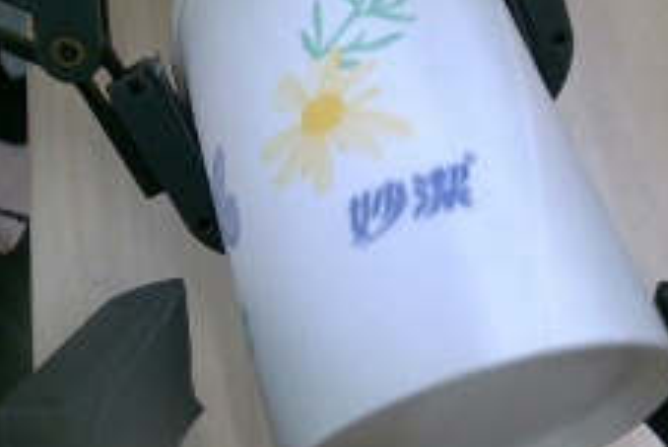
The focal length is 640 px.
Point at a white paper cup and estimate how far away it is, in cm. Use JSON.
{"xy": [462, 347], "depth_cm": 6.8}
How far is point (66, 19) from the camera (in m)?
0.102
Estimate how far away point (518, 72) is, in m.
0.085
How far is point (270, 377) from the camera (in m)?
0.081
